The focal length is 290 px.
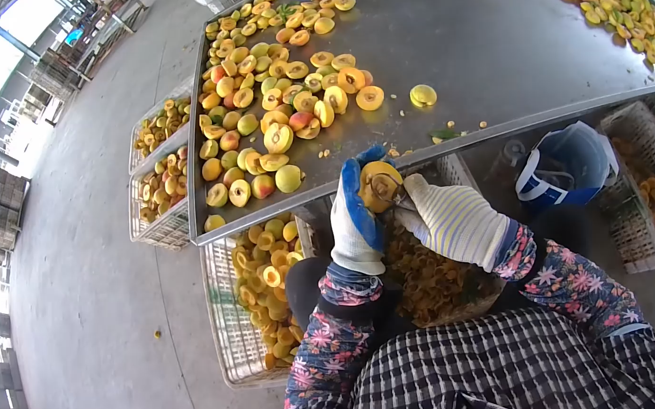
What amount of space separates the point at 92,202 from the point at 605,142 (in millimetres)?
3328

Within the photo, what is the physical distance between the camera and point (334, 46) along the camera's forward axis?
0.823 m

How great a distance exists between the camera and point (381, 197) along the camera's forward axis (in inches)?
14.13

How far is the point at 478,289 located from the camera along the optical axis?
2.508 feet

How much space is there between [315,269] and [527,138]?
2.578 ft

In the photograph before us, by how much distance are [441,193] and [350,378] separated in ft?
0.858

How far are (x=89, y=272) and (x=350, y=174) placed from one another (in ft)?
7.948

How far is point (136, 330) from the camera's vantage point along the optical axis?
1271 mm

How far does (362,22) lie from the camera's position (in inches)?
32.46

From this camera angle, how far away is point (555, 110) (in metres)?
0.480

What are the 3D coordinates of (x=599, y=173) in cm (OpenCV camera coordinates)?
(82.3, -12.1, 59.8)

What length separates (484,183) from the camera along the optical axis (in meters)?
0.918

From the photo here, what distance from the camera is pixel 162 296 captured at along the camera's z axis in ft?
4.247

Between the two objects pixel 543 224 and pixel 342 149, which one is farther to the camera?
pixel 543 224

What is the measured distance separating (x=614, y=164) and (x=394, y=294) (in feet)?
2.650

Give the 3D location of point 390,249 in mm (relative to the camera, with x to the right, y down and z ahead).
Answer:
(200, 143, 909)

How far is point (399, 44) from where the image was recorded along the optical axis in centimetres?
73.5

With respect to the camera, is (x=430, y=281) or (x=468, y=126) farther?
(x=430, y=281)

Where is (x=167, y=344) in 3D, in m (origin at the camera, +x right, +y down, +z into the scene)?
(-0.805, 0.669, 1.165)

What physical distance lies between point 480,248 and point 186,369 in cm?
135.8
